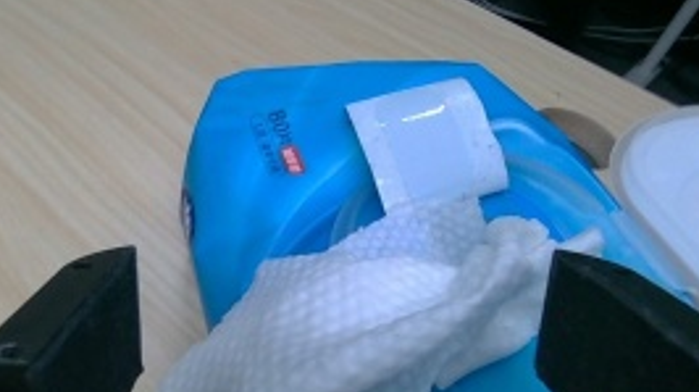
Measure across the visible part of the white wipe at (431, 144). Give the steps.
Physical span ≈ 3.7 cm
Edge pixels: (368, 161), (491, 130)
Apparent span = √((491 - 368)² + (161 - 130)²) = 127 px
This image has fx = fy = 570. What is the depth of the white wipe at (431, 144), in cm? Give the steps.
Distance from the camera = focal length × physical span / apparent span = 570 × 3.7 / 127 = 16.6 cm
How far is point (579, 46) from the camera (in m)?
1.549
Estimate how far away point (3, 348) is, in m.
0.062
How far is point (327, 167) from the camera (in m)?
0.169
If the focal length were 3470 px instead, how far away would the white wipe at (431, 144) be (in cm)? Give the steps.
Distance from the camera = focal length × physical span / apparent span = 3470 × 3.7 / 127 = 101.1 cm
